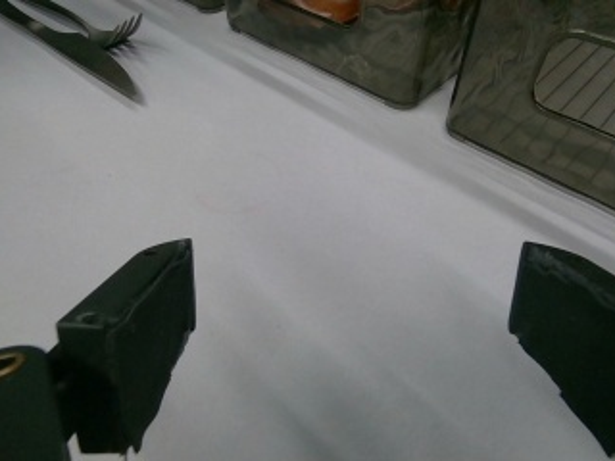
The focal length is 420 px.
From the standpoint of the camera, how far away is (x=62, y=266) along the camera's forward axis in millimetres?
158

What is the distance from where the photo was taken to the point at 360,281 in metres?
0.149

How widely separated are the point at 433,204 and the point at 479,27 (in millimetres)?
73

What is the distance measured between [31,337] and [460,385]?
0.452 feet

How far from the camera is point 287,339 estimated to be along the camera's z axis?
13.5cm

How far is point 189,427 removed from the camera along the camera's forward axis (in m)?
0.119

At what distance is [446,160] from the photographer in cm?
18.9

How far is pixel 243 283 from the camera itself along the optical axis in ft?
0.491

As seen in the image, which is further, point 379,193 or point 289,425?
point 379,193

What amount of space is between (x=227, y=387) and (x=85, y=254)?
80 mm

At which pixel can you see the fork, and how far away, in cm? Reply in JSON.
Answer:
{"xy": [100, 29], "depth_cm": 28.4}

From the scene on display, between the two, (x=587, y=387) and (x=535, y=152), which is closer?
(x=587, y=387)

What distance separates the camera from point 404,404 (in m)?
0.120

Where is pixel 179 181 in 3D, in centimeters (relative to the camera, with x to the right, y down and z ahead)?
(-5.6, -2.2, 18.6)

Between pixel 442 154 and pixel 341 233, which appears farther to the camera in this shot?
pixel 442 154

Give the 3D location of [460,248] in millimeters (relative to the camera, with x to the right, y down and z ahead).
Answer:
(57, 7, 156)

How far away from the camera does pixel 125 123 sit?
215 millimetres

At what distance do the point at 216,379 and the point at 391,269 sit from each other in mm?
70
